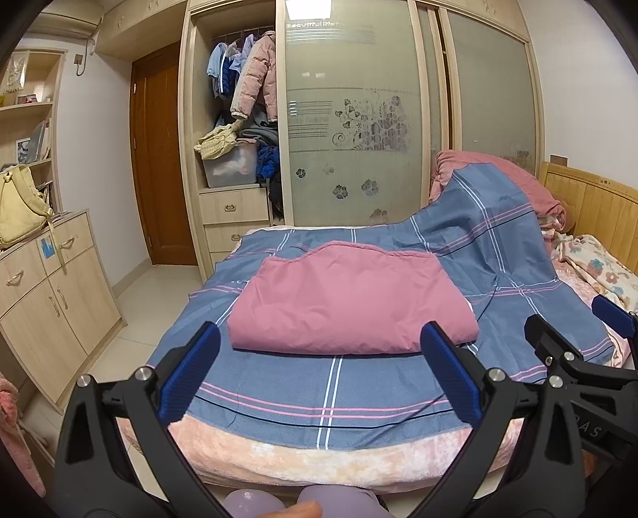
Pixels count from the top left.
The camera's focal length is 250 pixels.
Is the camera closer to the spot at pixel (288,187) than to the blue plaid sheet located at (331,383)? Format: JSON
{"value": false}
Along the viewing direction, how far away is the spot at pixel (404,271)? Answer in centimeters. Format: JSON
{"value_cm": 60}
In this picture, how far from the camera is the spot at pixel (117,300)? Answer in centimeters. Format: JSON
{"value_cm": 146}
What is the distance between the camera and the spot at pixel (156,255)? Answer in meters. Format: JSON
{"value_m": 2.01}
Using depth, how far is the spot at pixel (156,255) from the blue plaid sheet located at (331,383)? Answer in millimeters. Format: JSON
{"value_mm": 2288}
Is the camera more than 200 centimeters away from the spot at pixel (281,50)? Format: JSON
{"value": false}
